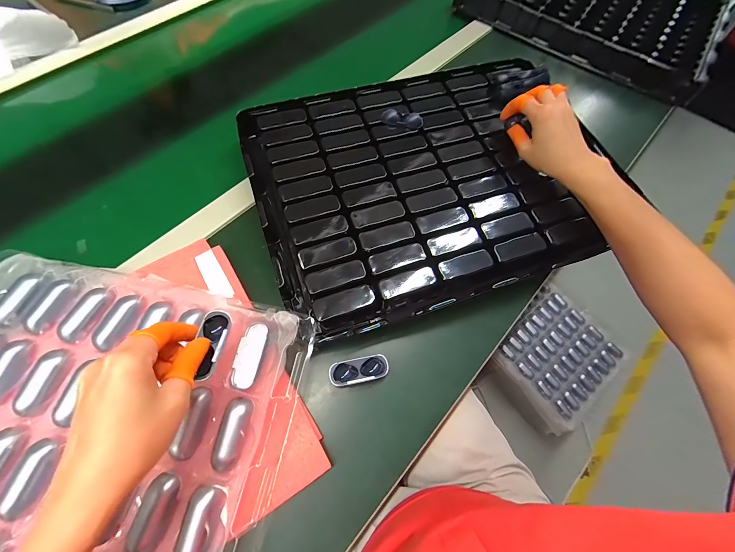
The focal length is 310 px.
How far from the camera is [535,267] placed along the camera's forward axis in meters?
0.376

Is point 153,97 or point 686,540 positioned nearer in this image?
point 686,540

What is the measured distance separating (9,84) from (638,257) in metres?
0.922

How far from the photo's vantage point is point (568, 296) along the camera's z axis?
1040 mm

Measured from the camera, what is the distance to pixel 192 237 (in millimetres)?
390

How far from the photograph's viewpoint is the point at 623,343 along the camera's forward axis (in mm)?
957

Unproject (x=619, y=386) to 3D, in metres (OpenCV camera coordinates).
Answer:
(0.751, 0.329, 0.931)

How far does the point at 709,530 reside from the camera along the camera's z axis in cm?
19.7

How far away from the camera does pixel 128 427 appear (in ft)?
0.615

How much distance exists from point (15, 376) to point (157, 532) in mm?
197

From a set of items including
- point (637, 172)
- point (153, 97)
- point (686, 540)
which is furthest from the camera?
point (637, 172)

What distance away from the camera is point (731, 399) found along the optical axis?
266 mm

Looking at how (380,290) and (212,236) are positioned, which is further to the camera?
(212,236)

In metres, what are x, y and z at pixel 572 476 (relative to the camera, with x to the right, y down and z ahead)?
(0.627, 0.614, 0.959)

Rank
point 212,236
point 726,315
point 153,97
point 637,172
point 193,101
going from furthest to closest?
point 637,172 > point 193,101 > point 153,97 > point 212,236 > point 726,315

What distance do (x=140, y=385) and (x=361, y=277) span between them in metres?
0.207

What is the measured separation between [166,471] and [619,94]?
0.864 metres

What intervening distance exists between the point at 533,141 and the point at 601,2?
0.515 meters

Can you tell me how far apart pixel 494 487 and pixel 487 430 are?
2.98 inches

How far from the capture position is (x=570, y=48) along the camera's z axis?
1.840ft

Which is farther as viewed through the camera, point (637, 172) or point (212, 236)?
point (637, 172)

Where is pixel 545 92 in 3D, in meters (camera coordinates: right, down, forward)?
(0.211, -0.218, 0.372)

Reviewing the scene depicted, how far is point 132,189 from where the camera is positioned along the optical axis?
42.7 centimetres
